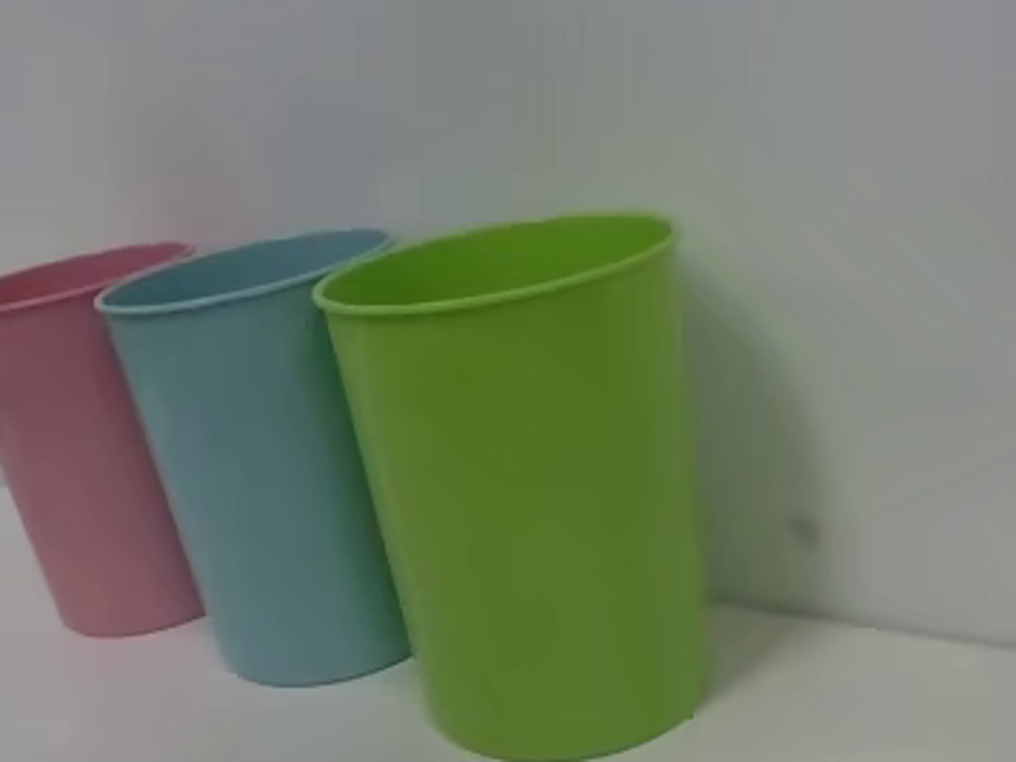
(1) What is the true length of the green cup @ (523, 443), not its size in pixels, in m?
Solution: Best guess, 0.265 metres.
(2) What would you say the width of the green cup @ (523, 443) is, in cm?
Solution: The green cup @ (523, 443): about 14.0 centimetres.
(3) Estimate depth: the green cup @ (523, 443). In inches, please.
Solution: Estimated at 17.9 inches.
